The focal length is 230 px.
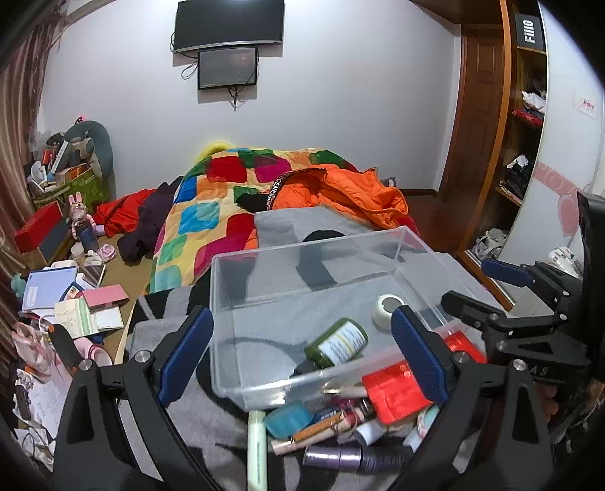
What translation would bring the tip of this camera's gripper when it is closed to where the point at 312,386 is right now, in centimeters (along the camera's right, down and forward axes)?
(0.8, 8.0, 3.1)

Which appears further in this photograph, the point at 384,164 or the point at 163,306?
the point at 384,164

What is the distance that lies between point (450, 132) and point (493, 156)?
46.24 inches

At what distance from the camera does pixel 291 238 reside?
0.427 meters

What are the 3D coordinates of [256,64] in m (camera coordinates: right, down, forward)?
(-0.303, -1.186, 1.173)

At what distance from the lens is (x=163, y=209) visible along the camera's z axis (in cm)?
78.6

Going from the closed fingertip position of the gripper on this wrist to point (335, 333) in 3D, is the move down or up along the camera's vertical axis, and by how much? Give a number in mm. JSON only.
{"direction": "down", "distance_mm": 49}

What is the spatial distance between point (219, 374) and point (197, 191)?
69.4 cm

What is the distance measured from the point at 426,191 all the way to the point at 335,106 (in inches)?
56.11

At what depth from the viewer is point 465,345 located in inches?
7.07

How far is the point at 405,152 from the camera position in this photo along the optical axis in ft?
6.390

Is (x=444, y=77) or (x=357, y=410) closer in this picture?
(x=357, y=410)

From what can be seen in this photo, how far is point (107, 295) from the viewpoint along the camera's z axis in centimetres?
51.3

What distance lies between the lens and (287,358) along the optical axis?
8.89 inches

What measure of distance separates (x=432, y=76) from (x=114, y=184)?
2.932 metres

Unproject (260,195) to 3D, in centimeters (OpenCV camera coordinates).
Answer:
(-12.9, -14.8, 68.5)

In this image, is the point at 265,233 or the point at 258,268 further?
the point at 265,233

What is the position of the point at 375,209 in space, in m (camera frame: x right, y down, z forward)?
(0.178, -0.084, 0.547)

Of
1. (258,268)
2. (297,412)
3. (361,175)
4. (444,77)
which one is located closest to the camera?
(297,412)

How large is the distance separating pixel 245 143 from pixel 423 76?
170.0 centimetres

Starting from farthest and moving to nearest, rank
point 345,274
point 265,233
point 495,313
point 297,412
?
point 265,233, point 345,274, point 297,412, point 495,313

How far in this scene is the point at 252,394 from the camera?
0.137 metres

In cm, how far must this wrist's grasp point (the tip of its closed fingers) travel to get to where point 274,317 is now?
15.5

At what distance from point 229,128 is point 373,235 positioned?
1.559 meters

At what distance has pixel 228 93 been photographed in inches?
51.36

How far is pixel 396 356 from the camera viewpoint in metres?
0.173

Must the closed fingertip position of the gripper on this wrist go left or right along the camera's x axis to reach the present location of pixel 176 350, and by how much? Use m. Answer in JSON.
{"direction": "left", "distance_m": 0.048}
